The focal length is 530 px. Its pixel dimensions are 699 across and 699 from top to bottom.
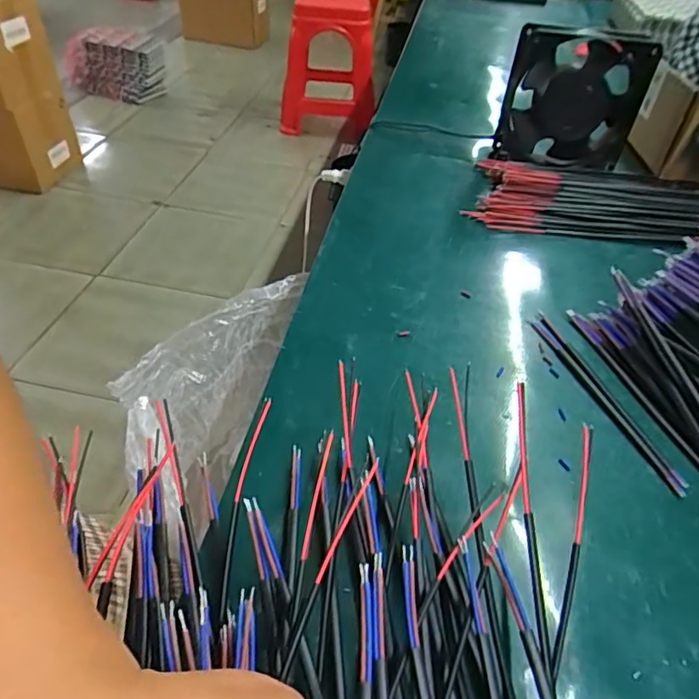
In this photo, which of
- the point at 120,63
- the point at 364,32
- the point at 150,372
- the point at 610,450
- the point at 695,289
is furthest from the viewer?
the point at 120,63

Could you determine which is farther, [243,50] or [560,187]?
[243,50]

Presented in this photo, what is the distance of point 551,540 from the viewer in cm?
26.4

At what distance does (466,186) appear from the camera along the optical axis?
0.49 meters

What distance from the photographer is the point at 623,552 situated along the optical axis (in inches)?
10.22

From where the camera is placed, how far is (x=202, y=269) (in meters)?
1.48

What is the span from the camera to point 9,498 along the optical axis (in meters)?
0.17

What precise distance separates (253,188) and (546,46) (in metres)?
1.40

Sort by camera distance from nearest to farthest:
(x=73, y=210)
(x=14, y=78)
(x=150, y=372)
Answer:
(x=150, y=372) → (x=14, y=78) → (x=73, y=210)

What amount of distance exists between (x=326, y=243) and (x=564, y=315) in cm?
18.5

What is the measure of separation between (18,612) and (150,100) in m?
2.25

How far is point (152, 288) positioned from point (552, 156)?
111.0 cm

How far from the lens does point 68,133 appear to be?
1685 mm

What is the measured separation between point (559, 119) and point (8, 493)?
538mm

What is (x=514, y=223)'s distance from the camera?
0.46 m

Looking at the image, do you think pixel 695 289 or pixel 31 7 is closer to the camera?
pixel 695 289

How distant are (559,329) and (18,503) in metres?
0.33

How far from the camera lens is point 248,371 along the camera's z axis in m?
0.55

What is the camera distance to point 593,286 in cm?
39.6

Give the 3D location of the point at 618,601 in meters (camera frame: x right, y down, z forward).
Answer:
(0.123, 0.115, 0.243)

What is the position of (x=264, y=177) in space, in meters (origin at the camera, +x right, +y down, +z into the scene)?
(-0.291, -0.586, 1.805)

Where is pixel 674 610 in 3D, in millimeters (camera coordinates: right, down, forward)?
(149, 119, 243)

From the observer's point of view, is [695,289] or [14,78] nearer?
[695,289]
